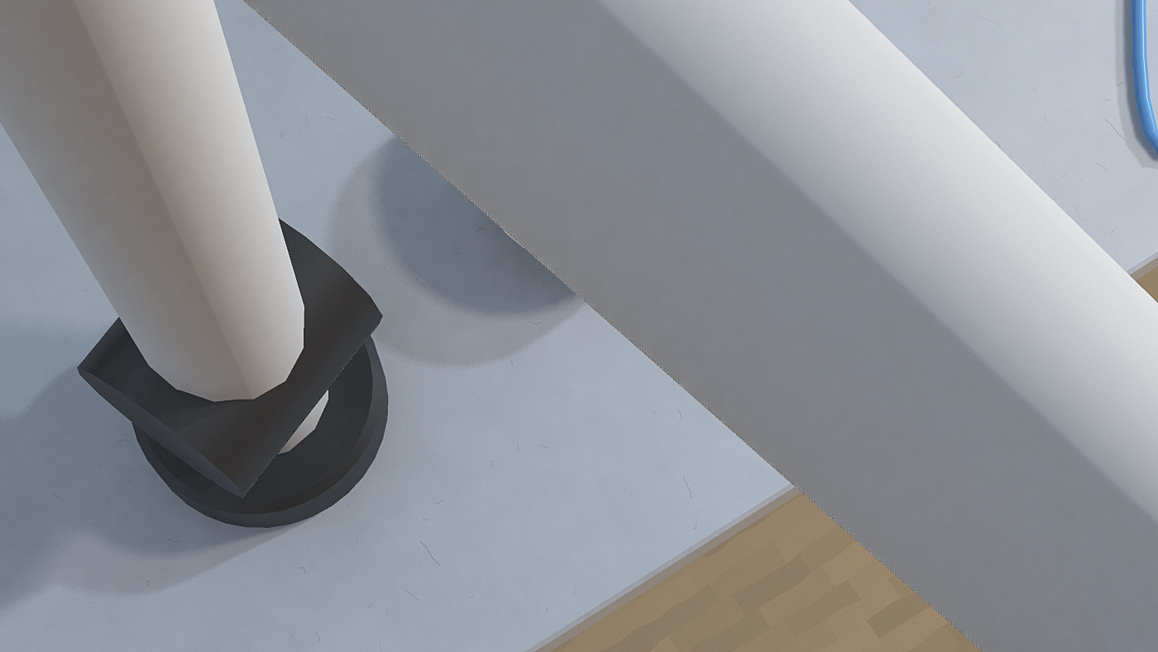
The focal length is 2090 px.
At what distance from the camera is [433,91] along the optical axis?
0.30 metres

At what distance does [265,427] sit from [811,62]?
0.53m

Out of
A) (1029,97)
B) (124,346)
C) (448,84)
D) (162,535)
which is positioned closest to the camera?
(448,84)

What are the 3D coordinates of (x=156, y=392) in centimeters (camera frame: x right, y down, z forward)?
(-15.9, 2.5, 78.5)

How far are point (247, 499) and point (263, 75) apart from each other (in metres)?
0.21

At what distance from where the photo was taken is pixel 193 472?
2.892 ft

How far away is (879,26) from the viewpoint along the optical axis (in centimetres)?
98.2

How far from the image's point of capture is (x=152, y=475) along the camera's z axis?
0.92 meters

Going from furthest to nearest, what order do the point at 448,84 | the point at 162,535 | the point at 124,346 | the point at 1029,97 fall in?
the point at 1029,97
the point at 162,535
the point at 124,346
the point at 448,84

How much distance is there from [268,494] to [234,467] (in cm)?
8.1

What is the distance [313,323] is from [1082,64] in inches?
15.65

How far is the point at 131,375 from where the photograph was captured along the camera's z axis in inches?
31.03

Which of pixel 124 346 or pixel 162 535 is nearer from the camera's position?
pixel 124 346

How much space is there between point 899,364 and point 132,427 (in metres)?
0.66

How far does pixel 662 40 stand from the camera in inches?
11.76

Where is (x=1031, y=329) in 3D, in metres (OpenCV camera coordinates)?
(0.069, 0.001, 0.320)

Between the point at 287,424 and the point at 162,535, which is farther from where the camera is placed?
the point at 162,535

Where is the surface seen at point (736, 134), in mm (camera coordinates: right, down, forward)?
(23, -28, 303)

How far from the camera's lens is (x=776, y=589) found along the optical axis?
1.55m

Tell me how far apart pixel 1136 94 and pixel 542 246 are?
70.4cm

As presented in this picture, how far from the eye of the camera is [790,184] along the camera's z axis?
30.6 cm

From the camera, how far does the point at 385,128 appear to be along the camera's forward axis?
96.7 cm
